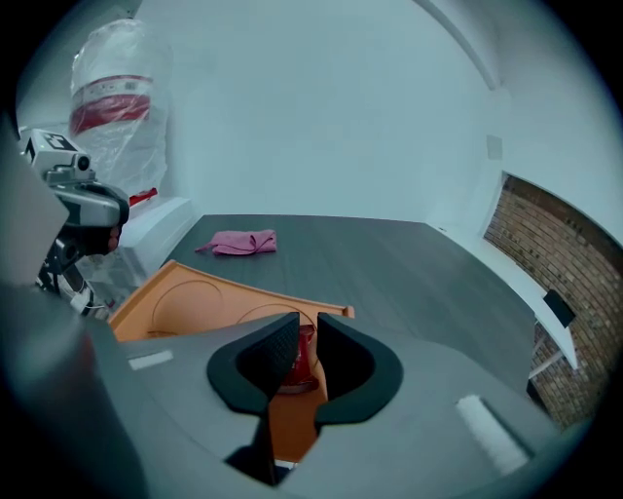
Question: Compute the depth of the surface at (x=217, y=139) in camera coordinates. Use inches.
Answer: The surface at (x=217, y=139) sits about 14.2 inches away.

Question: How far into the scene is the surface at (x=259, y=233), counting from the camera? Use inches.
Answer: Approximately 13.2 inches.

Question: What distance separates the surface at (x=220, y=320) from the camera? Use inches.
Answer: Maybe 4.7 inches.

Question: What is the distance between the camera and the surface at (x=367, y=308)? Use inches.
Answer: The depth is 9.3 inches.

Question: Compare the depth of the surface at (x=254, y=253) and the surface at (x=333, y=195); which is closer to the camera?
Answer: It looks like the surface at (x=254, y=253) is nearer.

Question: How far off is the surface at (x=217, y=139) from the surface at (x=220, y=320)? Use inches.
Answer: ~20.3 inches

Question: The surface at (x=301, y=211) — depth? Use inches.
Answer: It's roughly 22.2 inches from the lens.

